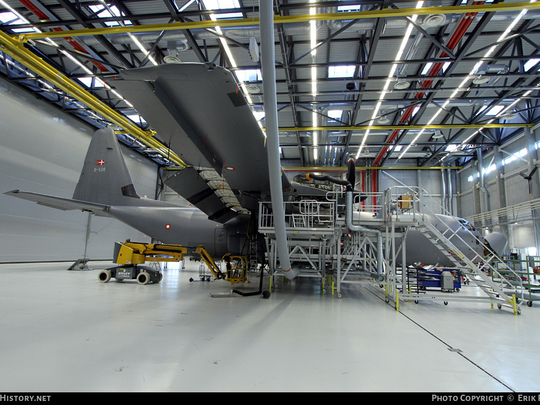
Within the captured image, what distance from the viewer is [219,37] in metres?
11.4

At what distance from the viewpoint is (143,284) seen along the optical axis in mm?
10218

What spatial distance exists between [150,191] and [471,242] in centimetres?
2734

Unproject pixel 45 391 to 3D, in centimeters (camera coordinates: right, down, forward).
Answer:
(-205, 173, 260)

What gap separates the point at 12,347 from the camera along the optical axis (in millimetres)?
3740

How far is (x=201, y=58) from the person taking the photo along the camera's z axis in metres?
13.5

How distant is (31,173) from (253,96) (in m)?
14.2

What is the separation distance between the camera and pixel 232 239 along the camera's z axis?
12440mm

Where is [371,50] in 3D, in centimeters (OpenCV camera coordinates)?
(440, -656, 1200)

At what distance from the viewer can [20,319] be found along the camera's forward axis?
513cm

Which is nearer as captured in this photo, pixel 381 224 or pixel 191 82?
pixel 191 82

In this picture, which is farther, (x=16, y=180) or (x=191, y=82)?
(x=16, y=180)

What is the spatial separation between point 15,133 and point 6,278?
34.5ft

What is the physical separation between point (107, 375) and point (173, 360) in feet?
2.35

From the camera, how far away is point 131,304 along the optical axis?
6770 mm

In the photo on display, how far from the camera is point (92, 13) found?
12.1 meters

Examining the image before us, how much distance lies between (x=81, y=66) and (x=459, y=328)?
19.3m

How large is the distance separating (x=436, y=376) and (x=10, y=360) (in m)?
4.89

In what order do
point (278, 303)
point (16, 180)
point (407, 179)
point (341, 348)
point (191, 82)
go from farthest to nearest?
point (407, 179)
point (16, 180)
point (278, 303)
point (191, 82)
point (341, 348)

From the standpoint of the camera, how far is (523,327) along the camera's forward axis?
573 cm

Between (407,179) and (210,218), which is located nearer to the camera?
(210,218)

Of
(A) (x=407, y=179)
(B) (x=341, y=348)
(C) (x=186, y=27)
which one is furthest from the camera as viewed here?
(A) (x=407, y=179)

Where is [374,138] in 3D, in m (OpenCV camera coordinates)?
(8.40, -5.09, 22.15)
